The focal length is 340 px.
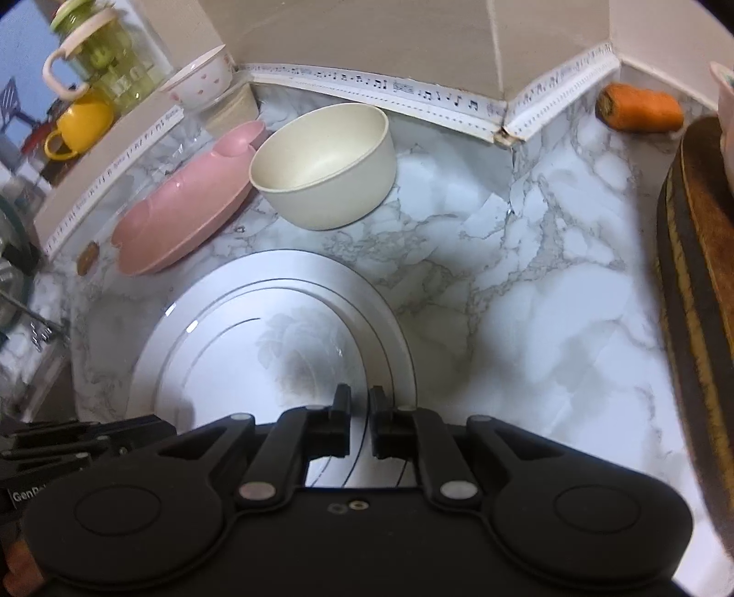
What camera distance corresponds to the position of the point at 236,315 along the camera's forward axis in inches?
8.16

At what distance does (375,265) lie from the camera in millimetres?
233

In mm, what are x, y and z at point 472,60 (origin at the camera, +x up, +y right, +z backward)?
(154, 68, -158)

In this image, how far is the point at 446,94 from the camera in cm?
20.0

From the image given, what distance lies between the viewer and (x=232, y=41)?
36.3 cm

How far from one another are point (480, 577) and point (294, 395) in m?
0.153

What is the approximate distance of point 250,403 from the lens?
0.608ft

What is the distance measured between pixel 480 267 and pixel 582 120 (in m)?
0.196

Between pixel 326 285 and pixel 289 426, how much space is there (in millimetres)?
110

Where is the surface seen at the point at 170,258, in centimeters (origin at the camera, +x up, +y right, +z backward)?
(5.2, -17.8, -28.4)

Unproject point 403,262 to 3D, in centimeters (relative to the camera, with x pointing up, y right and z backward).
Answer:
(3.5, 2.9, -22.7)

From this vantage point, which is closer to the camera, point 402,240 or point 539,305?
point 539,305

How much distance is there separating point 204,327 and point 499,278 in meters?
0.196

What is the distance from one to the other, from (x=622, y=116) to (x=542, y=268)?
0.646 feet

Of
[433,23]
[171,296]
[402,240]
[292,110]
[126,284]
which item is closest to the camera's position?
[433,23]

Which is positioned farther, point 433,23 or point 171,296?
point 171,296

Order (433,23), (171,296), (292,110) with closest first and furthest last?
1. (433,23)
2. (171,296)
3. (292,110)

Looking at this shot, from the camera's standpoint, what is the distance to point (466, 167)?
0.747 ft

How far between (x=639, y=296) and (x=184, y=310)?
309 millimetres

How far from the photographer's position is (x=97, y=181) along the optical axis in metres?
0.399

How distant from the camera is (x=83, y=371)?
11.87 inches

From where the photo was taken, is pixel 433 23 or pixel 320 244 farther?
pixel 320 244

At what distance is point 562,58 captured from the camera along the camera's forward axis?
0.574 ft
